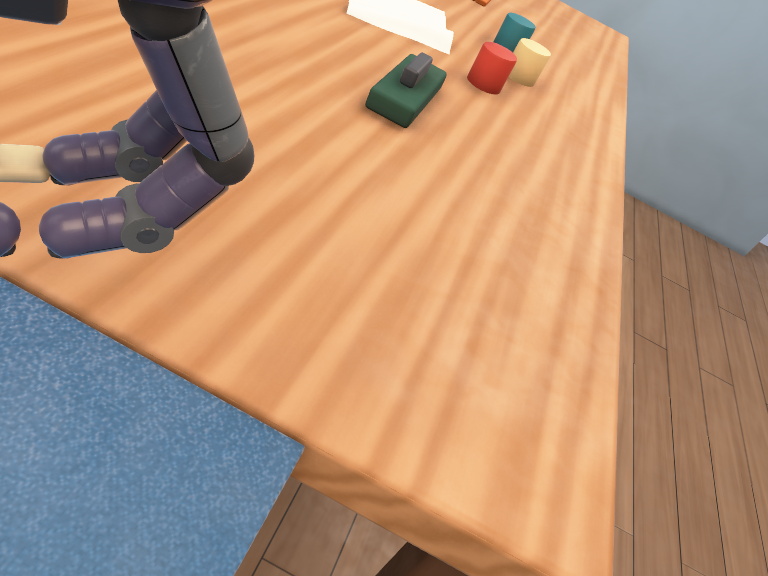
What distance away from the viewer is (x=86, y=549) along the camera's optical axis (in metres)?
0.267

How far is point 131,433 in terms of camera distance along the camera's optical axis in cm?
31.2

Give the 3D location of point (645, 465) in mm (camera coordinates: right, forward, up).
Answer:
(668, 1514, -453)

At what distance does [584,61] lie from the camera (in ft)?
3.657

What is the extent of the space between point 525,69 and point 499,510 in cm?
71.2

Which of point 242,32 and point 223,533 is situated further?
point 242,32

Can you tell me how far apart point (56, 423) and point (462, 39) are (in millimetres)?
844

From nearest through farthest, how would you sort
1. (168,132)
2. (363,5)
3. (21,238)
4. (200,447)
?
(168,132) < (200,447) < (21,238) < (363,5)

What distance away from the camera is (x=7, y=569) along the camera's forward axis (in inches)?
9.90

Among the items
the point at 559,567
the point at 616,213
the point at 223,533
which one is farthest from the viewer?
the point at 616,213

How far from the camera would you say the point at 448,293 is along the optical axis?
48.1 centimetres

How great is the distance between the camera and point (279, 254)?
440mm

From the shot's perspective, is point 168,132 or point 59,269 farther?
point 59,269

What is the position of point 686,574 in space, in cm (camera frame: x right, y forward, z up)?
(67.5, 132.2, -63.9)

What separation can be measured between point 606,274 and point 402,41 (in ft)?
1.510

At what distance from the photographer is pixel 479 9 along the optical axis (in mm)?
1100

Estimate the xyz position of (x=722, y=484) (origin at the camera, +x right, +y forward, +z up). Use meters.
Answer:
(0.896, 1.569, -0.520)

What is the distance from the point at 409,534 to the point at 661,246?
2378 mm

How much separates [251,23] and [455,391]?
52.4 cm

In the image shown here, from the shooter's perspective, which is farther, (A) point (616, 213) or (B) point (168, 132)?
(A) point (616, 213)

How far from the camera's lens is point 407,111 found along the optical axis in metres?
0.639

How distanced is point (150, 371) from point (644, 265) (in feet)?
7.331

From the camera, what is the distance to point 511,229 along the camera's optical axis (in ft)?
1.928
